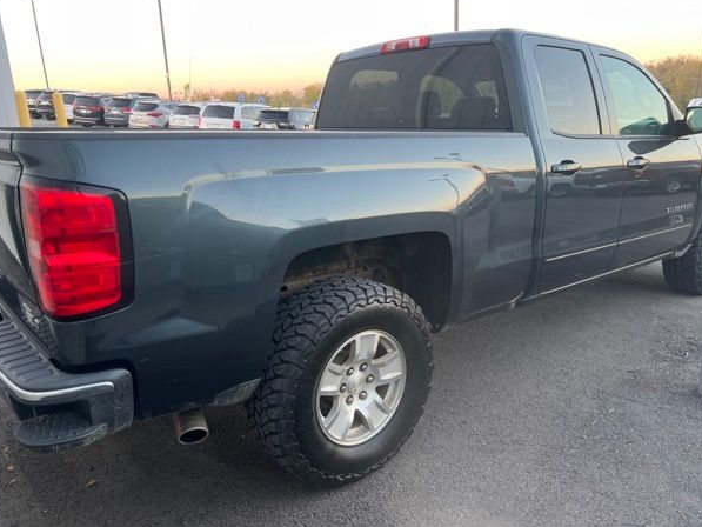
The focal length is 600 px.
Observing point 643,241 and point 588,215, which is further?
point 643,241

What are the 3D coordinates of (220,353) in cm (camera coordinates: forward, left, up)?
(214, 46, -32)

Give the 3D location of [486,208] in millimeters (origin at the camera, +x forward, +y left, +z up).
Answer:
(2919, -657, 265)

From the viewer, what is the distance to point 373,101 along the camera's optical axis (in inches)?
166

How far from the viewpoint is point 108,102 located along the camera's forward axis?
27.9 meters

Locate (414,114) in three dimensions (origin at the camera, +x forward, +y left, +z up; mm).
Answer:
(3915, -414, 967)

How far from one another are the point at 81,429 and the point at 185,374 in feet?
1.18

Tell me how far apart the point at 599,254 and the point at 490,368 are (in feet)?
3.25

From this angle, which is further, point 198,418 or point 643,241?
point 643,241

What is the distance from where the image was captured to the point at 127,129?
2055mm

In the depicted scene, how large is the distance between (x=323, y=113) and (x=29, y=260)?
3074 millimetres

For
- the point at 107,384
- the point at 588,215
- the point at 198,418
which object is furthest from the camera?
the point at 588,215

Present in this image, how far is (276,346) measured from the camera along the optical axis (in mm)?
2321

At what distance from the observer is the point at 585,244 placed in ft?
11.8

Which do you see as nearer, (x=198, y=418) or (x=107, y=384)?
(x=107, y=384)

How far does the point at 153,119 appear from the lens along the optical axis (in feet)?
79.8

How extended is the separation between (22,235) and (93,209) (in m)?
0.31

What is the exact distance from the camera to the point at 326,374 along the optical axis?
2.51 meters

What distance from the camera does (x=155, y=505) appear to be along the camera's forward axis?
2.53 meters

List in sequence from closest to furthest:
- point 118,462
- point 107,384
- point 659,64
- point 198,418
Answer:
point 107,384 → point 198,418 → point 118,462 → point 659,64

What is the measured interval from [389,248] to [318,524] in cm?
129

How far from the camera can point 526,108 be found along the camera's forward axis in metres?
3.24

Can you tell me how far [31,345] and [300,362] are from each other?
940mm
